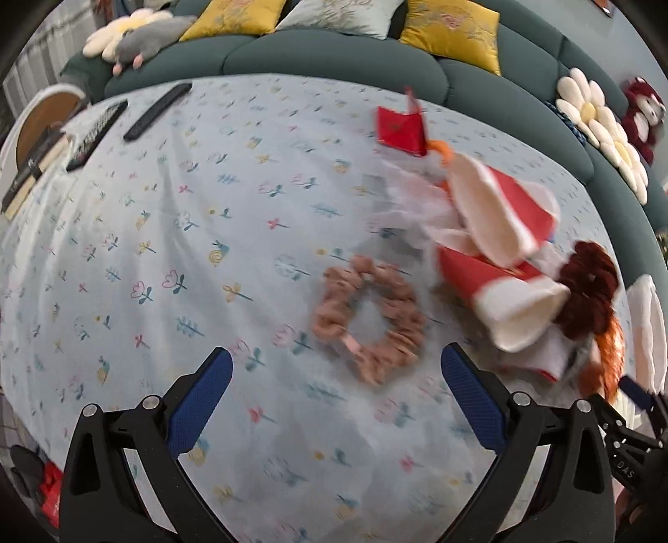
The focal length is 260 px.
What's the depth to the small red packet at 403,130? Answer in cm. approximately 26.3 cm
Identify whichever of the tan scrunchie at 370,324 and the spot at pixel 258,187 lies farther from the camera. the spot at pixel 258,187
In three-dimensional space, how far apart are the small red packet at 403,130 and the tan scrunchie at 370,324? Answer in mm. approximately 231 mm
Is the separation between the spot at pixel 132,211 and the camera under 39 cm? yes
